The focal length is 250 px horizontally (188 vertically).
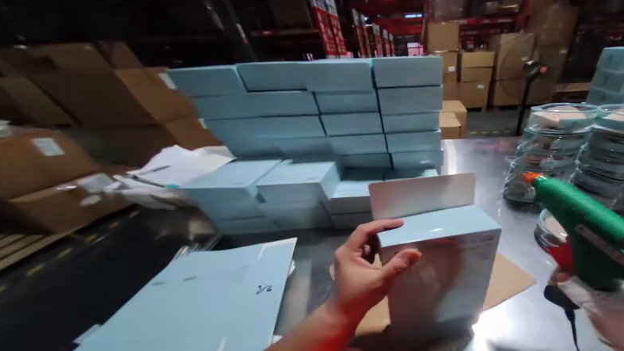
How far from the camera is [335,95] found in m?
0.609

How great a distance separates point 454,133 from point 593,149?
4.168 ft

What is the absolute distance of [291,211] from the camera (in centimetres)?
65.0

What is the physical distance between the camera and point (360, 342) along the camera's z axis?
355 millimetres

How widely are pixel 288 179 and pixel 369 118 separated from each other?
0.263m

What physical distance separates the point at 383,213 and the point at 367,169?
0.432m

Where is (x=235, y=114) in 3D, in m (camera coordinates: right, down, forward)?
(-0.167, -0.193, 0.757)

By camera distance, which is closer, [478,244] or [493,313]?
[478,244]

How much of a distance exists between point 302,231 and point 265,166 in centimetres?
23.3

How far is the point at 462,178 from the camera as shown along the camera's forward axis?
0.272 meters

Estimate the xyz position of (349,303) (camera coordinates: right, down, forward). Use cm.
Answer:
(3.3, 17.2, 25.0)

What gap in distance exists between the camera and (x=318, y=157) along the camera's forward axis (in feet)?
2.400

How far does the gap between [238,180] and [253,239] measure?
0.711 feet

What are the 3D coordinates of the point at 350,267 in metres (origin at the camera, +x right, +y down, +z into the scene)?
(0.035, 0.126, 0.259)

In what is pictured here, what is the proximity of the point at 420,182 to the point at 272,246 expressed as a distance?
16.60 inches

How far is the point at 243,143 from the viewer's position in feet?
2.691

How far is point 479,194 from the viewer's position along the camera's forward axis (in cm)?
83.0

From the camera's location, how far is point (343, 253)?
26.7 centimetres

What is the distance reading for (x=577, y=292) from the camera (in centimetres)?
15.2
